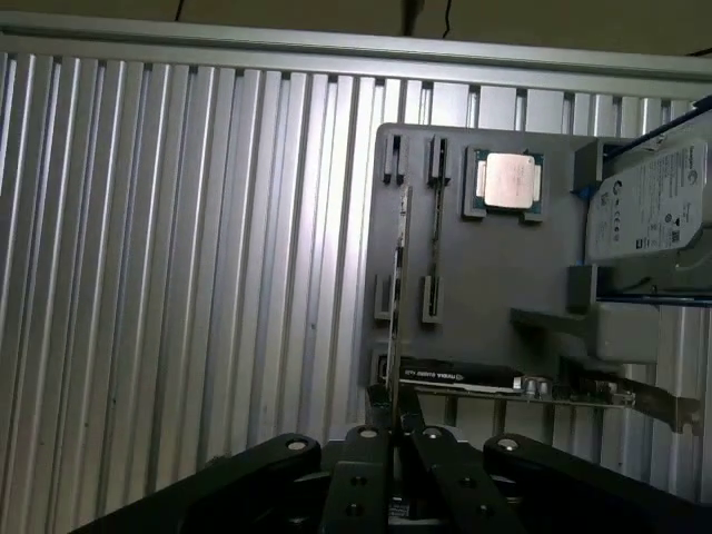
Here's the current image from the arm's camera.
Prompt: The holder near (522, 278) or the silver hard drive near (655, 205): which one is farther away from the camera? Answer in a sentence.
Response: Comparing how far the holder near (522, 278) and the silver hard drive near (655, 205) are from the camera, the farther is the holder.

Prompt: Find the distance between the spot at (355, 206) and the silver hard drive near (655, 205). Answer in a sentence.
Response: The real-world distance between the spot at (355, 206) and the silver hard drive near (655, 205) is approximately 20.8 centimeters.

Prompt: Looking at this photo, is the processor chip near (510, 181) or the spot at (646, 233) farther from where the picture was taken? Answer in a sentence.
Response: Looking at the processor chip near (510, 181) and the spot at (646, 233), the one further back is the processor chip near (510, 181).

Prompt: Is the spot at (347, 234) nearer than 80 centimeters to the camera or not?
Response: yes

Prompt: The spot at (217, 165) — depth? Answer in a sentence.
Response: The distance between the lens and the spot at (217, 165) is 36.7 centimeters.

